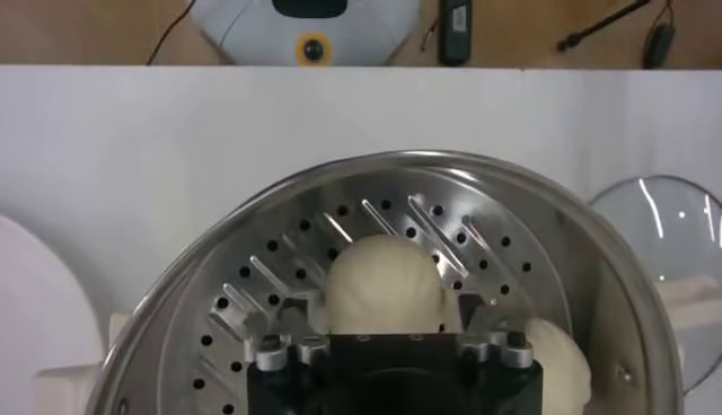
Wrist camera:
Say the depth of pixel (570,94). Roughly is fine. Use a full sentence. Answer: The distance between the camera and pixel (570,94) comes out to 44cm.
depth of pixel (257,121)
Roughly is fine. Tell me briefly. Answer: Along the camera's viewing axis, pixel (257,121) is 37cm out.
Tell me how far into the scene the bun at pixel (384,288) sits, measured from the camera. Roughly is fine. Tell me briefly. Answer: The bun at pixel (384,288) sits 23cm from the camera.
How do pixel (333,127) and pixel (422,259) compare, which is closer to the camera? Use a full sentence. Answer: When pixel (333,127) and pixel (422,259) are compared by distance to the camera, the closer is pixel (422,259).
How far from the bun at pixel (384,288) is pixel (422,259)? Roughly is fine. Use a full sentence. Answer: distance from pixel (422,259) to the bun at pixel (384,288) is roughly 3cm
